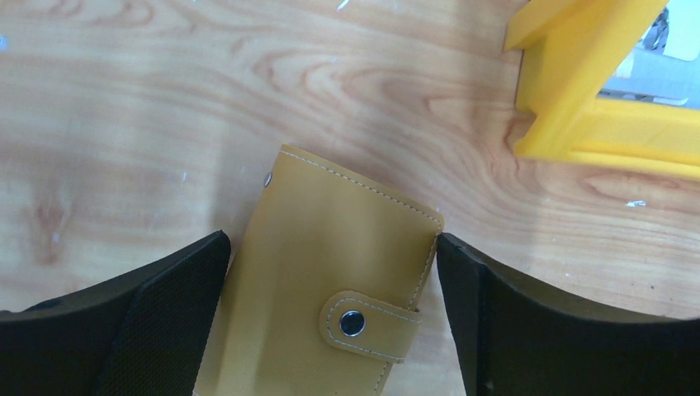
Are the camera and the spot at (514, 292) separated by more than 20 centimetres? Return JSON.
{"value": false}
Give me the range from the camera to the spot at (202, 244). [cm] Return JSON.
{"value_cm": 12.7}
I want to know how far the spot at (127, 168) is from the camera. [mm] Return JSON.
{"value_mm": 150}
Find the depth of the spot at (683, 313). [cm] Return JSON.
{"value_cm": 16.9}
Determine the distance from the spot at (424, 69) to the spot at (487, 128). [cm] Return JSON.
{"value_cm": 3.9}
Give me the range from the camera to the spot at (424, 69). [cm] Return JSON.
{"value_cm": 15.9}
